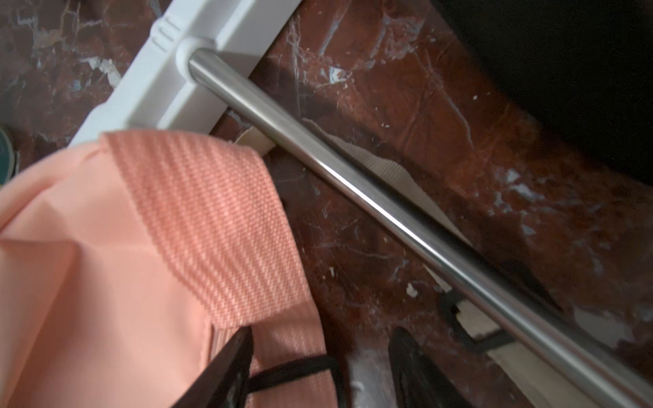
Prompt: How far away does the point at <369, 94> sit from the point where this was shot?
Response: 0.13m, roughly.

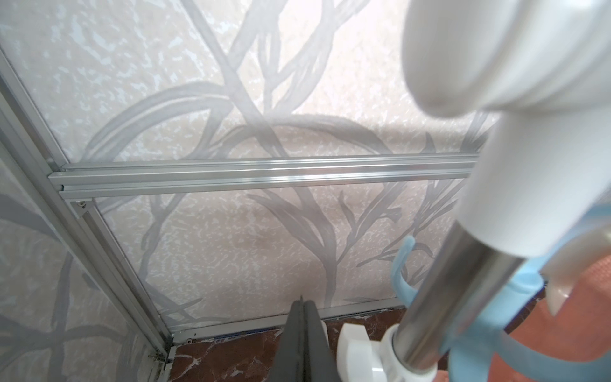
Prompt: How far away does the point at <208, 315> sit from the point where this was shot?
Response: 0.49m, roughly.

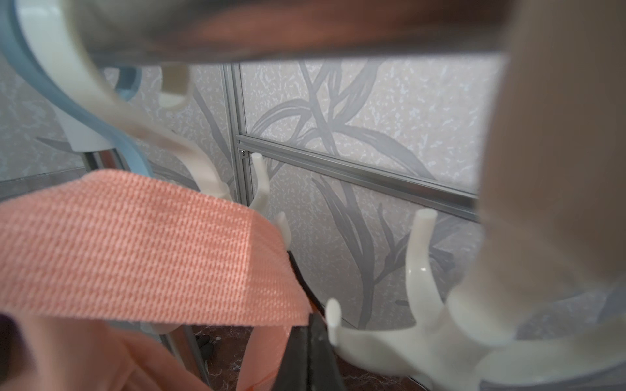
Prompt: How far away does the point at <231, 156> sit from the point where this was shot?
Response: 0.58m, roughly.

